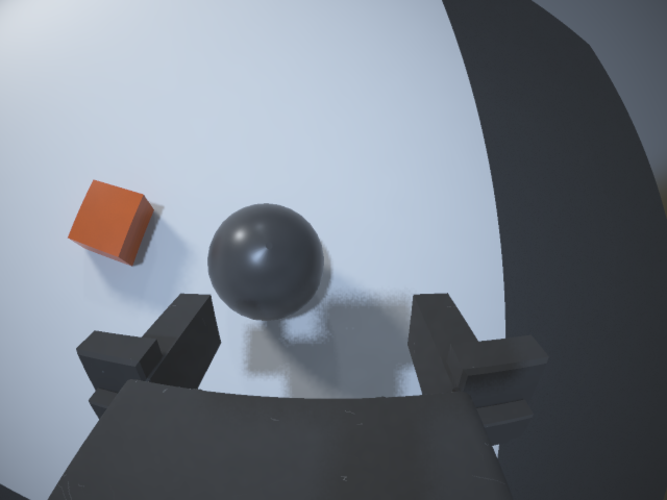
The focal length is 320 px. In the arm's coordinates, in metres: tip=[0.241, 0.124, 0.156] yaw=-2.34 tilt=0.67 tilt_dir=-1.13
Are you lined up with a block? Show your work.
Block: pixel (112, 222)
Going straight down, the gripper lands at: (282, 328)
Offset right in the image ≈ -0.116 m
Offset up in the image ≈ 0.056 m
Image right, in the arm's axes = (cos(yaw), sin(yaw)) = (cos(-2.34), sin(-2.34)) = (-0.696, -0.718)
Image up, in the arm's axes = (-sin(yaw), cos(yaw)) = (0.718, -0.696)
Move = offset right × image right + offset up × image up = -0.116 × (-0.696, -0.718) + 0.056 × (0.718, -0.696) = (0.121, 0.044) m
New position = tip + move = (0.241, 0.124) + (0.121, 0.044) = (0.362, 0.168) m
Distance to move = √(0.121² + 0.044²) = 0.129 m
Lined up (within 0.02 m)? 0.129 ≥ 0.02, so no
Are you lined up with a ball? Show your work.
Ball: pixel (266, 261)
Going straight down, the gripper lands at: (282, 328)
Offset right in the image ≈ -0.015 m
Offset up in the image ≈ 0.029 m
Image right, in the arm's axes = (cos(yaw), sin(yaw)) = (cos(-2.34), sin(-2.34)) = (-0.696, -0.718)
Image up, in the arm's axes = (-sin(yaw), cos(yaw)) = (0.718, -0.696)
Move = offset right × image right + offset up × image up = -0.015 × (-0.696, -0.718) + 0.029 × (0.718, -0.696) = (0.031, -0.009) m
New position = tip + move = (0.241, 0.124) + (0.031, -0.009) = (0.272, 0.115) m
Distance to move = √(0.031² + (-0.009)²) = 0.032 m
Lined up (within 0.02 m)? 0.032 ≥ 0.02, so no
